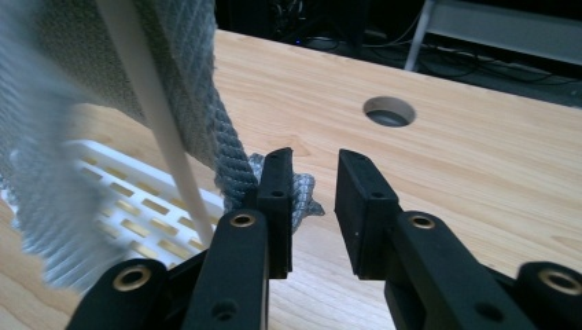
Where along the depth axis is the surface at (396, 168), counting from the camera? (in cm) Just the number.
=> 23.3
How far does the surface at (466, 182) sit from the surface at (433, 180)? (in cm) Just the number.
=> 2.5
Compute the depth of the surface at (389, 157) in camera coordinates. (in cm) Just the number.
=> 24.2
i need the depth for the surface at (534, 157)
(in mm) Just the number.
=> 241
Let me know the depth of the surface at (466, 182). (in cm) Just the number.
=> 22.3
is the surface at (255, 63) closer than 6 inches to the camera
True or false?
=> False
